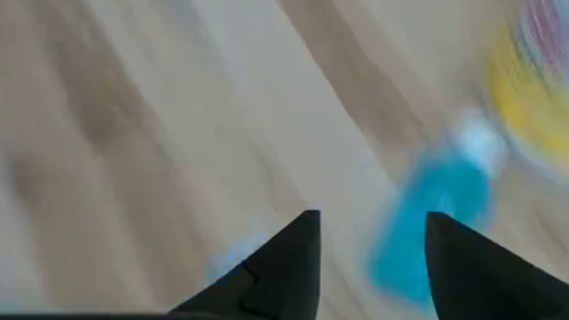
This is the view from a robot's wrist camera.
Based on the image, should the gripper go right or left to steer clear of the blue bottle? left
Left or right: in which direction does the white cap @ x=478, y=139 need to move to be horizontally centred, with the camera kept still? left
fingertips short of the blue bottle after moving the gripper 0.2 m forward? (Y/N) N
